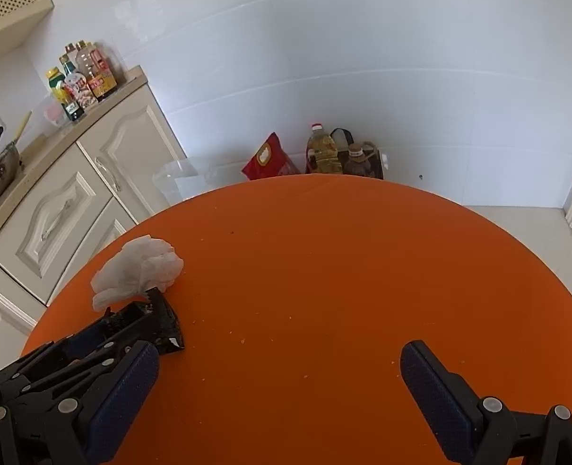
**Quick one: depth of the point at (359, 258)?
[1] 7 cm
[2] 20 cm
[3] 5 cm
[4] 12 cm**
2

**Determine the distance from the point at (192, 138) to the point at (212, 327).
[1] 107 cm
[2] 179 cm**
1

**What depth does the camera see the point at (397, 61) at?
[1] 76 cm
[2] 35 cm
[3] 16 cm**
1

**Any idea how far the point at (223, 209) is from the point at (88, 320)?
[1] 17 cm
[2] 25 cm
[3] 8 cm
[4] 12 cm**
1

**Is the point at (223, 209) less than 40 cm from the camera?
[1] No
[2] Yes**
2

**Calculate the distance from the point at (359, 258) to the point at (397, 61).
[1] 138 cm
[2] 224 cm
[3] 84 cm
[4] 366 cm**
3

